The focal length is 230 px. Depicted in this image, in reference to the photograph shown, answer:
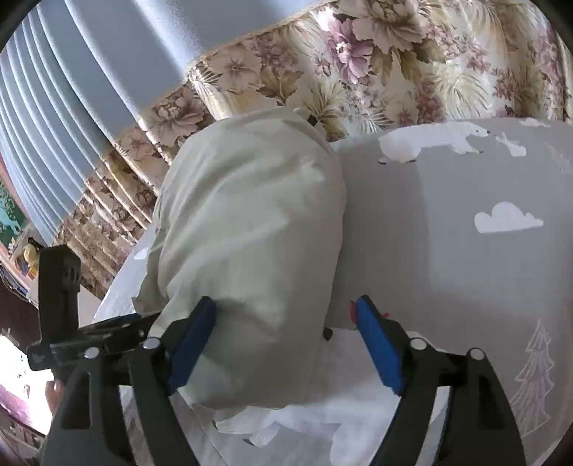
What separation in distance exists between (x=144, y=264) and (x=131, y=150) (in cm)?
36.6

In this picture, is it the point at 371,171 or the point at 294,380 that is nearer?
the point at 294,380

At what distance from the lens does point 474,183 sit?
0.566 ft

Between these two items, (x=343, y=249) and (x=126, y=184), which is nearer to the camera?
(x=343, y=249)

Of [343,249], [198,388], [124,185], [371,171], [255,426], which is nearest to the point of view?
[198,388]

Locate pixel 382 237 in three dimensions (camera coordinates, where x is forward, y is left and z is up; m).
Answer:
(0.190, -0.085, -0.004)

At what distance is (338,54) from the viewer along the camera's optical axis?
0.942ft

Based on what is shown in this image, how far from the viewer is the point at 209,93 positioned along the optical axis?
0.35 m

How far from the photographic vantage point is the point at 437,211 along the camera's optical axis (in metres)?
0.18

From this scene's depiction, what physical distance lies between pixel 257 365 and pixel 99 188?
90.2 centimetres

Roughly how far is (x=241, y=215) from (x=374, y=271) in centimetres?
11.1

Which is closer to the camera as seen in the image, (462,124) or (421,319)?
(421,319)

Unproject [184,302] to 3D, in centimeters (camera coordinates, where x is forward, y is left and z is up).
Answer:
(12.2, 6.1, -4.1)

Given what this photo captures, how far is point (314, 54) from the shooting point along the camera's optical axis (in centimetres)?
33.5

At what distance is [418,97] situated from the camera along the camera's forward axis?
33.1 centimetres

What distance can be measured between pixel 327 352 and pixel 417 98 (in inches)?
17.99

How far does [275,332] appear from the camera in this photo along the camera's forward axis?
0.11m

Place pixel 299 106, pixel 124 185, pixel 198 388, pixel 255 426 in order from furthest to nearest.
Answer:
1. pixel 124 185
2. pixel 299 106
3. pixel 255 426
4. pixel 198 388

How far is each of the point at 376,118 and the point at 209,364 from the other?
426 millimetres

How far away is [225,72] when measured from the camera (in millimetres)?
326

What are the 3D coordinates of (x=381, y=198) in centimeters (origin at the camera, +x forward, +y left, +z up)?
(22.3, -10.0, 3.7)

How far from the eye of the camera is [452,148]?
0.721 ft

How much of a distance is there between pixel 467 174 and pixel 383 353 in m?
0.22
